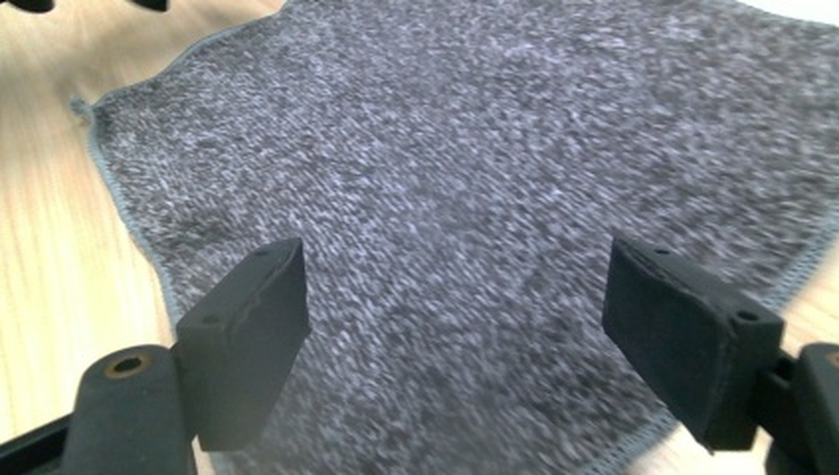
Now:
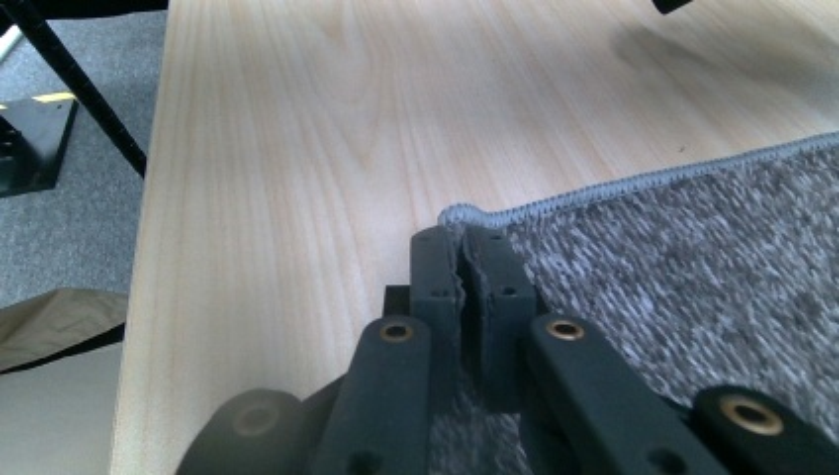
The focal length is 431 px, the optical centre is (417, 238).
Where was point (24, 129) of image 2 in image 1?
out of view
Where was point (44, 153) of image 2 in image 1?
out of view
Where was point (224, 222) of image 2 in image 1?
[23, 134]
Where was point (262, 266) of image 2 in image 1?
[44, 139]
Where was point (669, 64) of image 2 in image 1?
out of view
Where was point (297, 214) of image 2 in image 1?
[61, 116]
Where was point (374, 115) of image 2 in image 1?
[100, 67]
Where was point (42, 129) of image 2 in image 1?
out of view
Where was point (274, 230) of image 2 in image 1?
[49, 126]
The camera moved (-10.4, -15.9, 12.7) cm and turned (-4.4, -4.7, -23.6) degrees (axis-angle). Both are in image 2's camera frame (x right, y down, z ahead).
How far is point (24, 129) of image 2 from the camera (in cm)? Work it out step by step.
Match in image 1: out of view, so can't triangulate
Depth by eye ≈ 109.8 cm
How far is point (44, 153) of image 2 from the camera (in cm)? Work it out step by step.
Match in image 1: out of view, so can't triangulate
Depth by eye ≈ 105.1 cm
